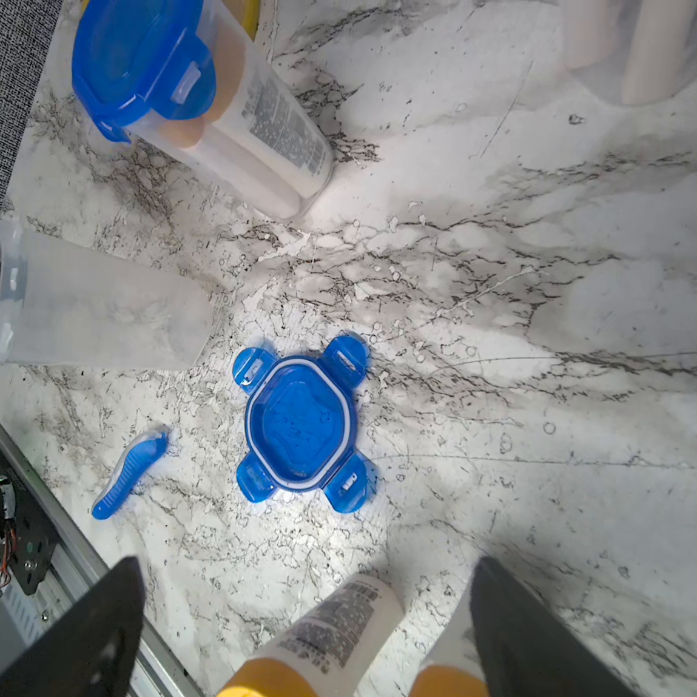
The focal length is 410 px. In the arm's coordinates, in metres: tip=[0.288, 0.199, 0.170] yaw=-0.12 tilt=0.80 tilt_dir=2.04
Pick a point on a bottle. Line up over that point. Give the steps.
Bottle: at (294, 688)
Where the gripper would land: (451, 495)
Offset right in the image ≈ -0.039 m
Offset up in the image ≈ -0.055 m
Image right, in the arm's axes = (cos(yaw), sin(yaw)) = (cos(-0.12), sin(-0.12)) = (0.993, -0.120)
Image up, in the arm's axes = (-sin(yaw), cos(yaw)) = (0.120, 0.993)
Move = offset right × image right + offset up × image up = -0.039 × (0.993, -0.120) + (-0.055) × (0.120, 0.993) = (-0.045, -0.050) m
Target = tip + move = (0.288, 0.199) + (-0.045, -0.050) = (0.243, 0.149) m
Distance to move = √((-0.045)² + (-0.050)²) = 0.067 m
Already lined up (within 0.02 m)? 0.067 ≥ 0.02, so no
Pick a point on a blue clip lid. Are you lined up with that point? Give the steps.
Blue clip lid: at (144, 67)
Where the gripper would land: (451, 495)
Offset right in the image ≈ -0.091 m
Offset up in the image ≈ 0.178 m
Image right, in the arm's axes = (cos(yaw), sin(yaw)) = (cos(-0.12), sin(-0.12)) = (0.993, -0.120)
Image up, in the arm's axes = (-sin(yaw), cos(yaw)) = (0.120, 0.993)
Move = offset right × image right + offset up × image up = -0.091 × (0.993, -0.120) + 0.178 × (0.120, 0.993) = (-0.069, 0.188) m
Target = tip + move = (0.288, 0.199) + (-0.069, 0.188) = (0.219, 0.387) m
Distance to move = √((-0.069)² + 0.188²) = 0.200 m
Lined up (within 0.02 m)? 0.200 ≥ 0.02, so no
